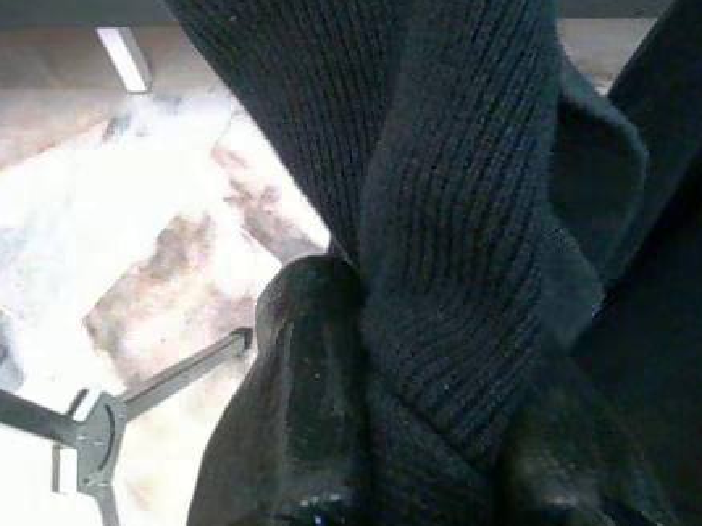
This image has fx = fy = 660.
Need to know the nearer one: the point at 15,136 or the point at 304,89. Use a full sentence. -> Looking at the point at 15,136 and the point at 304,89, what sits nearer the lens is the point at 304,89.
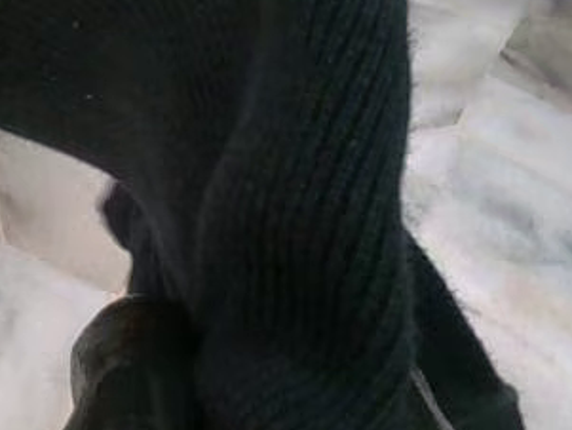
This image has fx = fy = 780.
Need to know the nearer one: the point at 481,193 or the dark knitted garment at 278,183. Use a full sentence. -> Looking at the point at 481,193 and the dark knitted garment at 278,183, what sits nearer the lens is the dark knitted garment at 278,183.
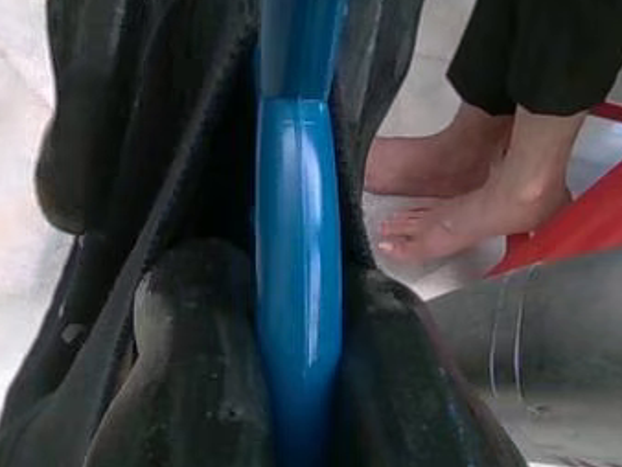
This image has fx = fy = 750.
Need to know the nearer one: the point at 30,295 or the point at 310,442. Use a full sentence. -> Looking at the point at 30,295 and the point at 310,442, what sits nearer the lens is the point at 310,442.
